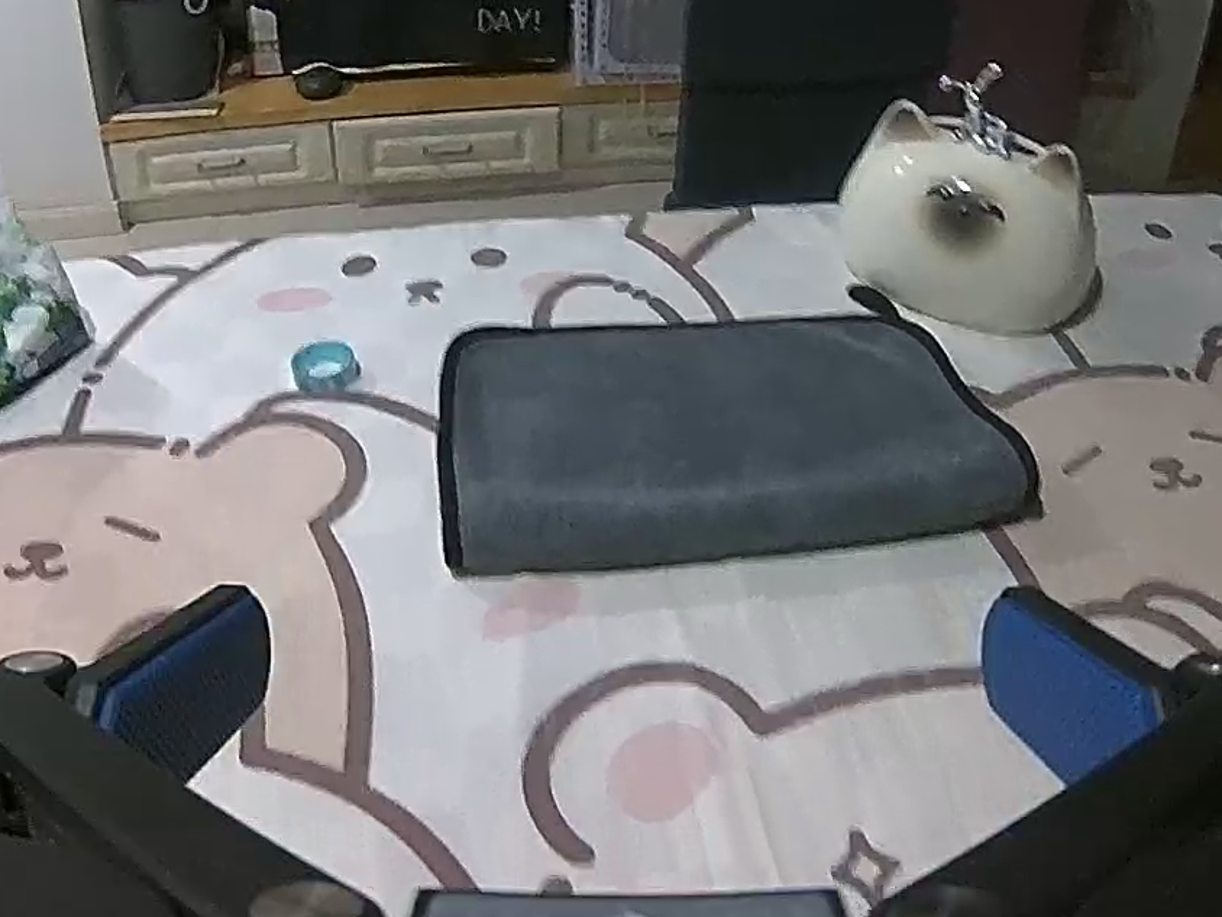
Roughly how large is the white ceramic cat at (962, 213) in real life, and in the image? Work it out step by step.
Real size ≈ 14.4 cm
Opposite edges: (935, 120), (998, 332)
Apparent size = √((998 − 935)² + (332 − 120)²) = 221 px
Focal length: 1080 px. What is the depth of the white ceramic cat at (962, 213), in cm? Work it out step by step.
Depth = focal length × real size ÷ apparent size = 1080 × 14.4 ÷ 221 = 70.4 cm
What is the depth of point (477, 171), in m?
2.315
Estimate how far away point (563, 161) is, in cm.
233.4
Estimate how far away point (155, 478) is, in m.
0.542
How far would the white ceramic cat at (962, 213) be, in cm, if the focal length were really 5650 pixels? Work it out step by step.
Depth = focal length × real size ÷ apparent size = 5650 × 14.4 ÷ 221 = 368.1 cm
